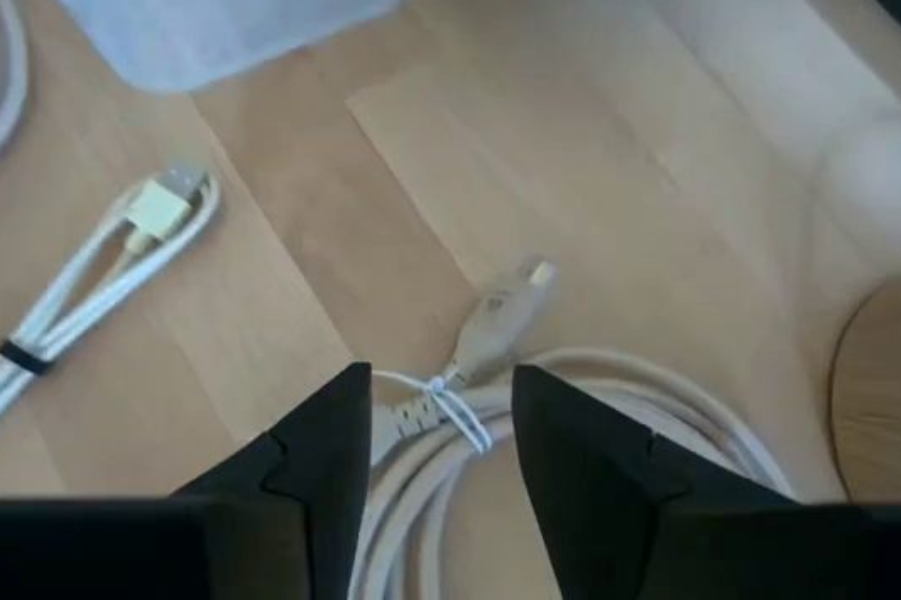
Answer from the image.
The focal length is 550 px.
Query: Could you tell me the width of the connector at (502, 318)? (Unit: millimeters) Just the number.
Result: 18
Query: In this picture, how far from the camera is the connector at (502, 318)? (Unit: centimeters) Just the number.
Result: 18.8
